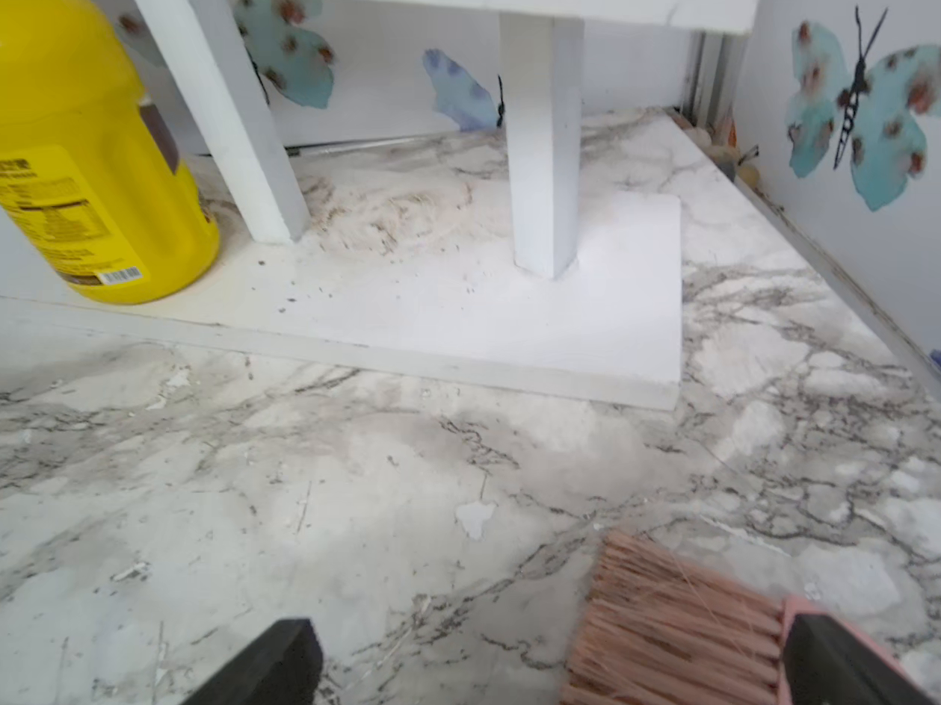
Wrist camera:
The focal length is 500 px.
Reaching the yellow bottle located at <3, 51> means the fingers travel 192 mm to the left, 101 mm up and 142 mm forward.
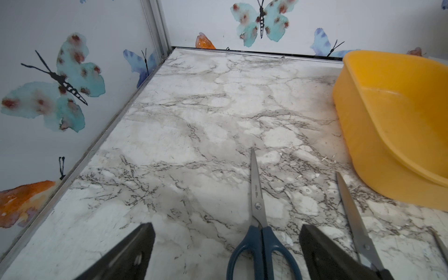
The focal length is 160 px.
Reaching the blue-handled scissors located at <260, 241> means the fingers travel 34 mm to the right, 66 mm down and 37 mm forward.
